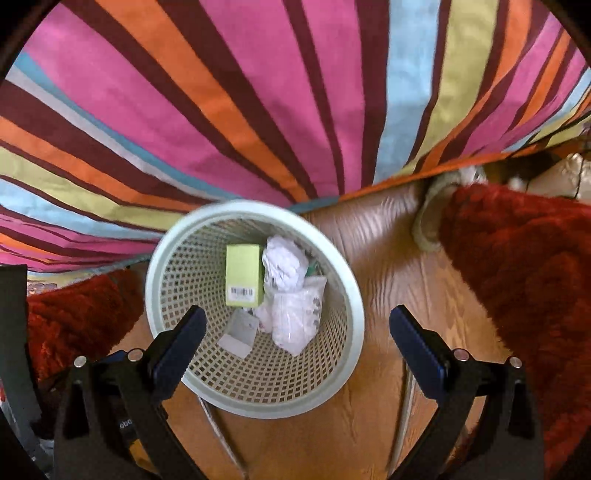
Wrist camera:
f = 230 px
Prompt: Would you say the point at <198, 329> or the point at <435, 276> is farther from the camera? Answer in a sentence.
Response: The point at <435, 276> is deeper.

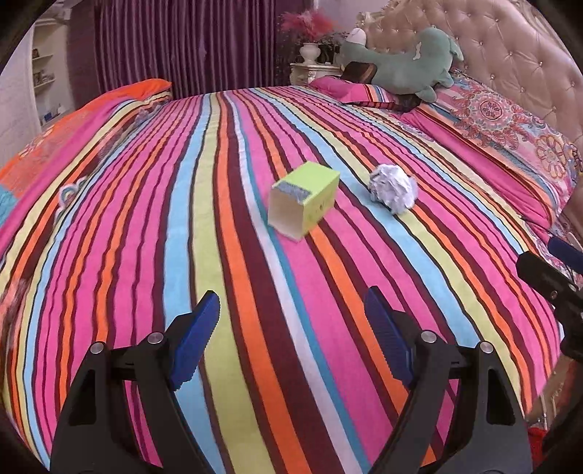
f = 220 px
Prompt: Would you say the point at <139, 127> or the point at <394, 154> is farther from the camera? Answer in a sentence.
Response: The point at <139, 127> is deeper.

